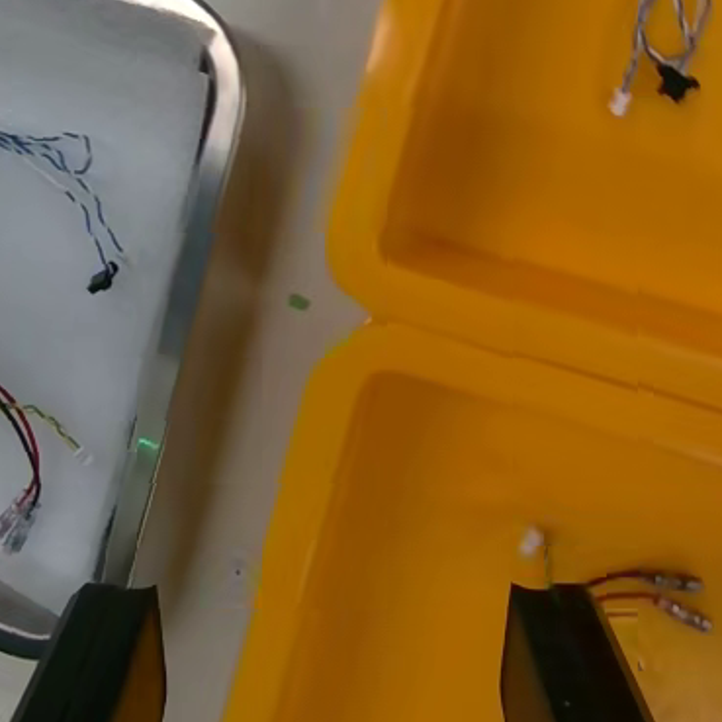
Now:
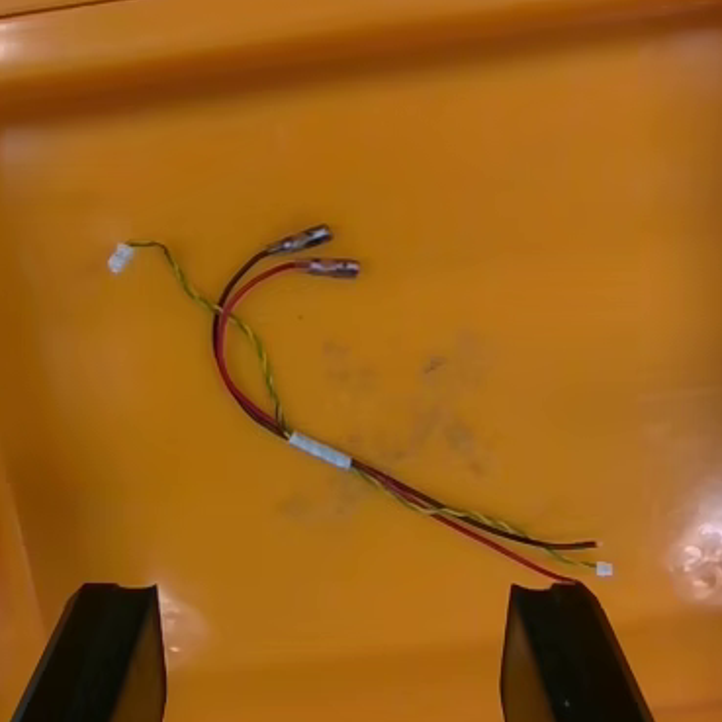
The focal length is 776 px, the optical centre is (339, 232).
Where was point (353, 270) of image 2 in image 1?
[705, 627]
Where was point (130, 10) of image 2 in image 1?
[711, 425]
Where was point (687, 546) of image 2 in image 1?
out of view
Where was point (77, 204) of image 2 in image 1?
[492, 465]
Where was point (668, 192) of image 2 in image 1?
out of view
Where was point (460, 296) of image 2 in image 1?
out of view
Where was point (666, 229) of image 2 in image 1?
out of view
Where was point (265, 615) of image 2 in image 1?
out of view
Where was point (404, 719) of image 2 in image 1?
out of view
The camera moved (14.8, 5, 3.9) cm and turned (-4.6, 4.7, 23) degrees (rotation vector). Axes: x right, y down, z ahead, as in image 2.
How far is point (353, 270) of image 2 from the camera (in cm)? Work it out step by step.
Match in image 1: (705, 627)
Lens distortion: small
With the camera's turn undone = (705, 627) rotated by (4.6, -4.7, -23) degrees = (726, 391)
Disparity in x = 726 - 353 = 373 px
Pixels from centre = 726 - 339 = 387 px
Depth = (focal length × move right - pixels from centre × move ahead) / disparity = (776 × 14.8 - 387 × 3.9) / 373 = (11484.8 - 1509.3) / 373 = 9975.5 / 373 = 26.7 cm
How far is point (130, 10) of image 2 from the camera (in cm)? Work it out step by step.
Match in image 1: (711, 425)
Lens distortion: small
With the camera's turn undone = (711, 425) rotated by (4.6, -4.7, -23) degrees = (665, 216)
Disparity in x = 665 - 130 = 535 px
Pixels from centre = 665 - 339 = 326 px
Depth = (focal length × move right - pixels from centre × move ahead) / disparity = (776 × 14.8 - 326 × 3.9) / 535 = (11484.8 - 1271.4) / 535 = 10213.4 / 535 = 19.1 cm
